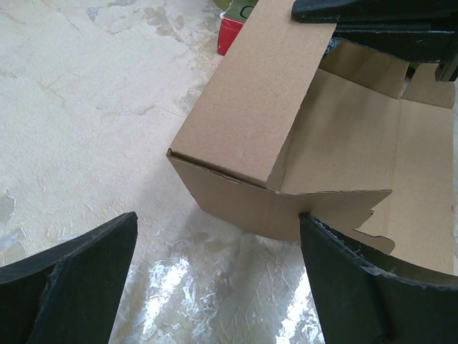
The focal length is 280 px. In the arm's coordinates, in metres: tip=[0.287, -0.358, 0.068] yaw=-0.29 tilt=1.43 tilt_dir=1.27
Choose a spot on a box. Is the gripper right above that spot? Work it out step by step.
Box: pixel (283, 137)
Spot straight below the gripper: (212, 253)
Gap right in the picture ≈ 0.025 m
Gap up in the picture ≈ 0.019 m
Picture right, in the arm's axes = (cos(yaw), sin(yaw)) = (cos(-0.29), sin(-0.29)) = (0.958, -0.286)
Picture up, in the arm's axes = (-sin(yaw), cos(yaw)) = (0.286, 0.958)
Move = gap right · picture right + gap up · picture up = 0.025 · (0.958, -0.286) + 0.019 · (0.286, 0.958) = (0.029, 0.011) m
Target = tip + move = (0.287, -0.358) + (0.029, 0.011) = (0.316, -0.347) m
Length of the move = √(0.029² + 0.011²) = 0.031 m
Lined up (within 0.02 m)? 0.031 ≥ 0.02, so no
